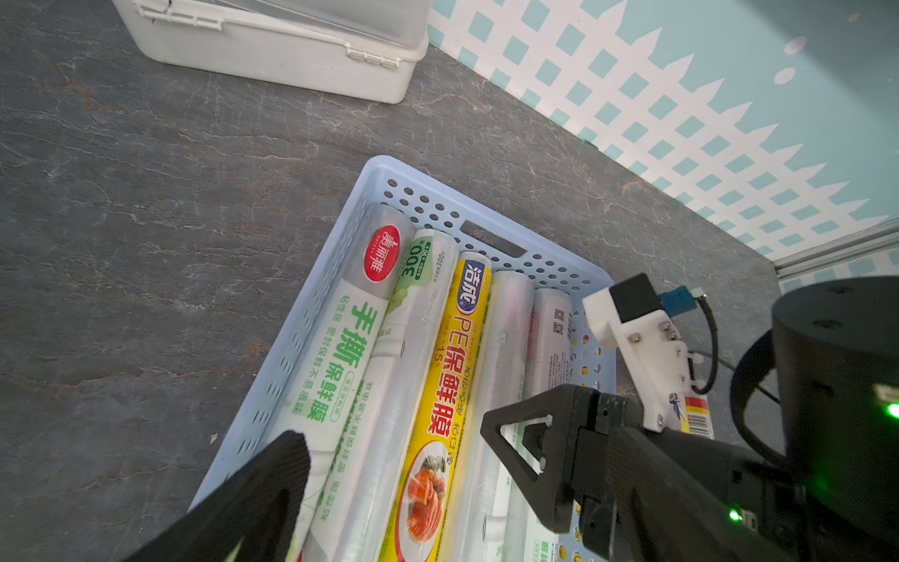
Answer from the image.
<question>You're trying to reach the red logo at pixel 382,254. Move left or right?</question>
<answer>Left</answer>
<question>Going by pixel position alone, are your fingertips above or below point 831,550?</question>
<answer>Above</answer>
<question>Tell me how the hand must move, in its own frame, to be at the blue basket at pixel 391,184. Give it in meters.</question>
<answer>Left by 0.052 m; up by 0.030 m; forward by 0.209 m</answer>
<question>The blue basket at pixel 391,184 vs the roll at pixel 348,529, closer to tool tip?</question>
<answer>The roll</answer>
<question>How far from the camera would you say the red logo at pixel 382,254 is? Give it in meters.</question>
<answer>Approximately 0.262 m</answer>
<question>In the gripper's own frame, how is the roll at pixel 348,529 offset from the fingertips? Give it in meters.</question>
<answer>Left by 0.065 m; down by 0.132 m; forward by 0.043 m</answer>
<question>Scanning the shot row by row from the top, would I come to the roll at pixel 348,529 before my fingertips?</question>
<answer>No</answer>
